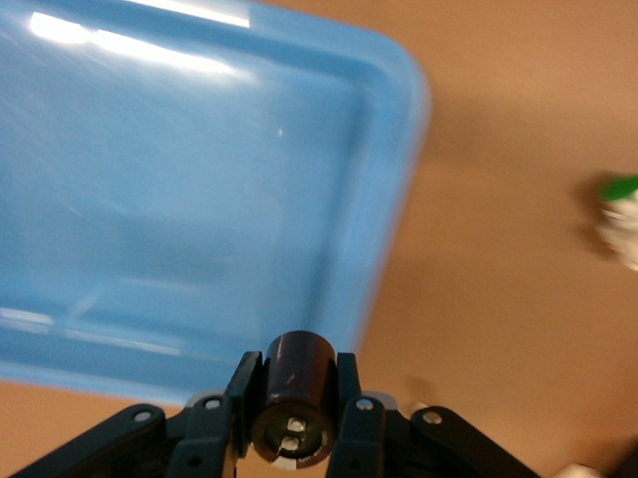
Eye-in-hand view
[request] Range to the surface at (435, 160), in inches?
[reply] Around 9.5 inches.
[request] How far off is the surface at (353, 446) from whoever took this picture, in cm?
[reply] Roughly 9.1 centimetres.
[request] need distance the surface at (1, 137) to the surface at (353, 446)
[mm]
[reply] About 264 millimetres apart.
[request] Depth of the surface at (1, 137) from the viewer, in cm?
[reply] It's roughly 22.7 centimetres from the lens.
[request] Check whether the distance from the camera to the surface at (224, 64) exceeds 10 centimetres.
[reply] yes
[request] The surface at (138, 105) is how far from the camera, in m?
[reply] Somewhere near 0.223 metres.
